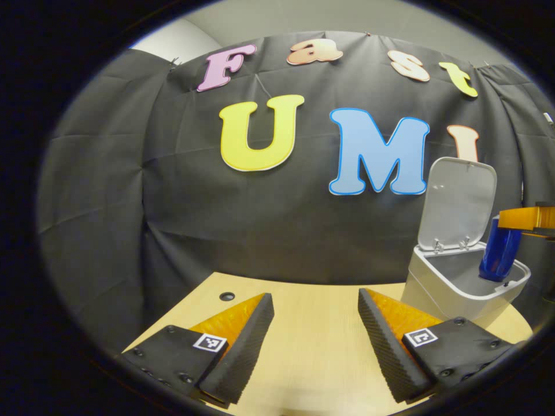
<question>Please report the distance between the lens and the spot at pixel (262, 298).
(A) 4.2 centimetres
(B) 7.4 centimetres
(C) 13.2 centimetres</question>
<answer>C</answer>
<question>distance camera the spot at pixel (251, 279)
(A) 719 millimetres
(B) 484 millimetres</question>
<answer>A</answer>
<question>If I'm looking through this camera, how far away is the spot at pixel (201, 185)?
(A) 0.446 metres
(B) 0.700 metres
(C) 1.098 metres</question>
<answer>B</answer>
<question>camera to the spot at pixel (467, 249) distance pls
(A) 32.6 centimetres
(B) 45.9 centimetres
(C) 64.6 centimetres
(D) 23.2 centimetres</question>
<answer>D</answer>
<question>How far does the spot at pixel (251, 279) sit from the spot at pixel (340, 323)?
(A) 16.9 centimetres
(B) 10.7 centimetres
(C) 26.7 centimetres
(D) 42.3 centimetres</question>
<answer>D</answer>
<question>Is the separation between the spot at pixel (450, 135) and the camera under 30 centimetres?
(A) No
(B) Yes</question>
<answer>A</answer>
